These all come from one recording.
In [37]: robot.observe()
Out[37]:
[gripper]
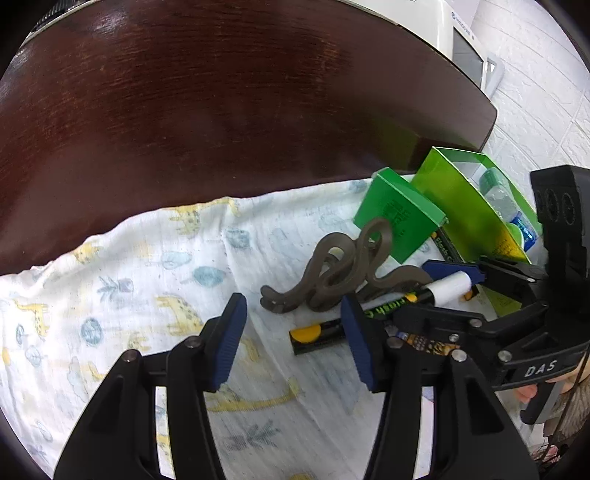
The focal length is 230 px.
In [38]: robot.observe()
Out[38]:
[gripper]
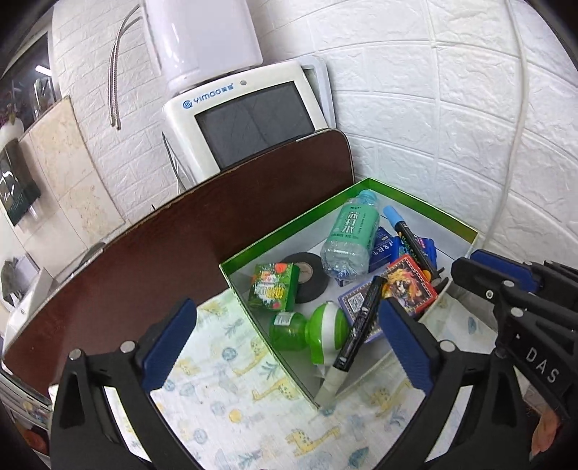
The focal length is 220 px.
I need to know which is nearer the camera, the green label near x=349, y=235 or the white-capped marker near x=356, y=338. the white-capped marker
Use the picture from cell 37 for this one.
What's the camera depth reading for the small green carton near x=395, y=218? approximately 15.9 centimeters
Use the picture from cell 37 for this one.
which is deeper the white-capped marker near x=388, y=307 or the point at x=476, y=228 the point at x=476, y=228
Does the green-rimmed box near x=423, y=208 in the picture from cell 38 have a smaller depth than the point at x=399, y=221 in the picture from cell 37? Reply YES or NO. NO
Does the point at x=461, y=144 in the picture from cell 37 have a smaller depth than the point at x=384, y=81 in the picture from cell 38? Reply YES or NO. NO
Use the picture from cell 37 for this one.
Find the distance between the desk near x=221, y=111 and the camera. approximately 10.3 centimeters
